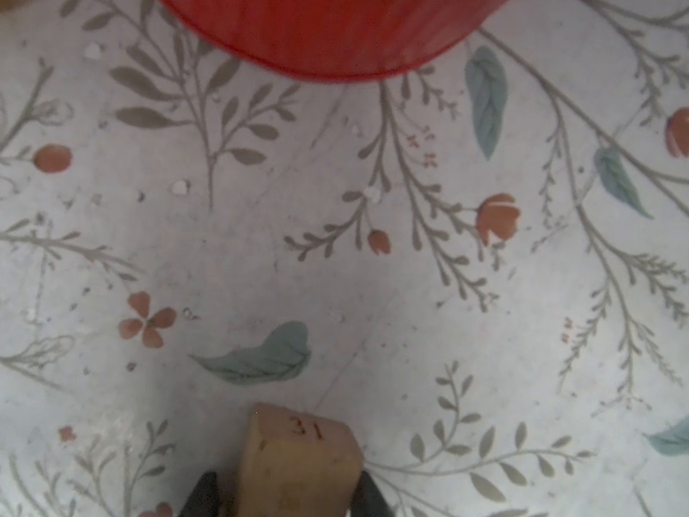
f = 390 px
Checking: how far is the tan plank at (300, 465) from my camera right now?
About 0.082 m from the camera.

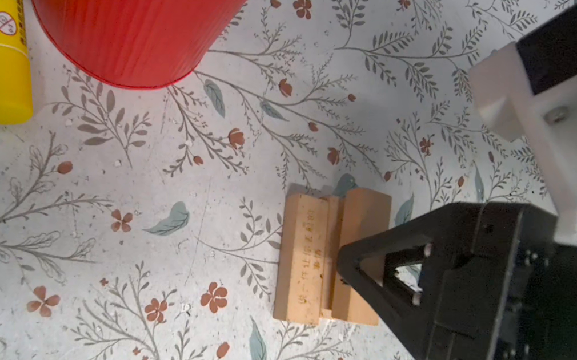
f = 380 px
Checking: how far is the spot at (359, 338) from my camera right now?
About 0.275 m from the camera.

